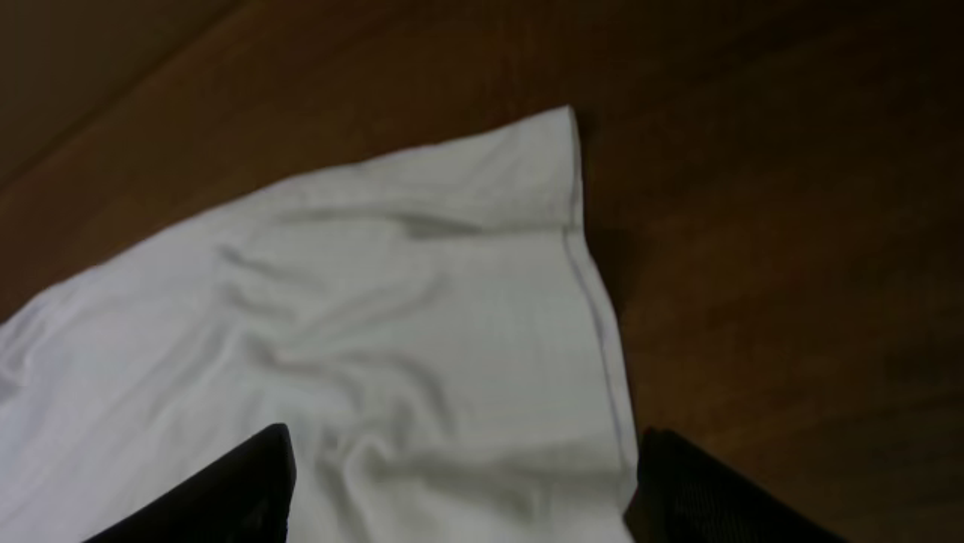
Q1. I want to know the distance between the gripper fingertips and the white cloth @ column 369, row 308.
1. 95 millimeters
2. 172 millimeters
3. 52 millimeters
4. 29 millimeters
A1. 2. 172 millimeters

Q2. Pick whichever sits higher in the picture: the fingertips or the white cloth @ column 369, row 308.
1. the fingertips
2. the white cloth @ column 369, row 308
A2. 2. the white cloth @ column 369, row 308

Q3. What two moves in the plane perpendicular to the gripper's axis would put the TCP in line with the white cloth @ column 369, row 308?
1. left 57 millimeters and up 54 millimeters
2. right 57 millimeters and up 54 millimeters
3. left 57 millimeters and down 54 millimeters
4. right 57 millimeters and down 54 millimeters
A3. 3. left 57 millimeters and down 54 millimeters

